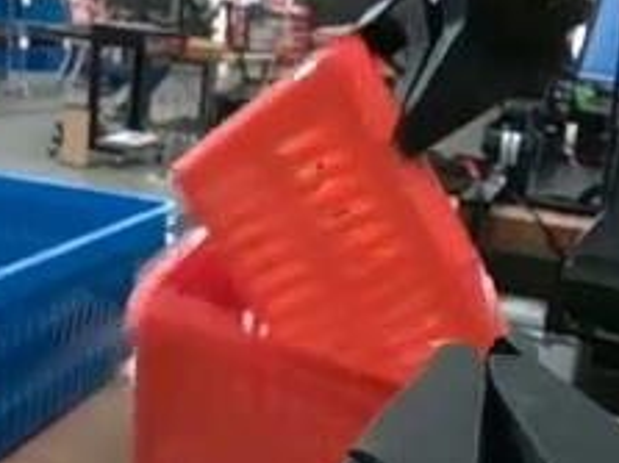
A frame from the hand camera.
The extra depth of the spot at x=487, y=192 over the spot at x=37, y=361 is 150.8 cm.
Of the spot at x=559, y=178 and the spot at x=612, y=442, the one with the larger depth is the spot at x=559, y=178.
Weighing the spot at x=423, y=453 against the spot at x=248, y=242 for camera distance, the nearer is the spot at x=423, y=453.
In this image, the depth of the spot at x=328, y=436 is roughly 25.6 cm.
